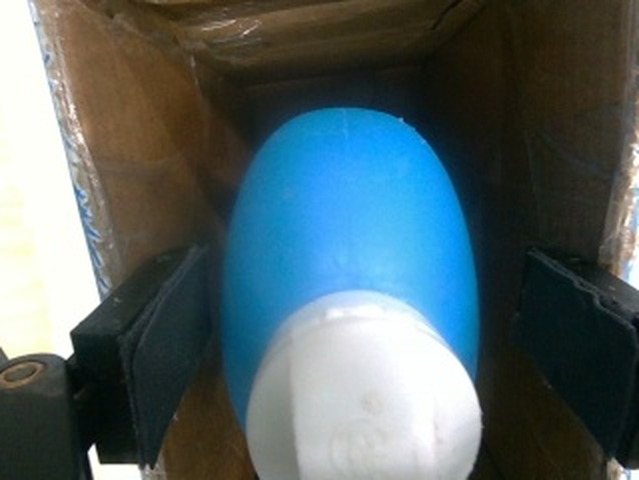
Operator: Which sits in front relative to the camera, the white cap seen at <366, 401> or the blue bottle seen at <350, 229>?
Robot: the white cap
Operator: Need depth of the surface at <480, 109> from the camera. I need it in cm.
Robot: 13.8 cm
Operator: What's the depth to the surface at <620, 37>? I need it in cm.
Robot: 7.5 cm
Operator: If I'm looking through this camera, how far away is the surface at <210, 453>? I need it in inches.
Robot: 4.2 in
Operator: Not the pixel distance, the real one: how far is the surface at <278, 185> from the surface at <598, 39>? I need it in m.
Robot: 0.066 m
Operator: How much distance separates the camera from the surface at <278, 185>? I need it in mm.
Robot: 76 mm
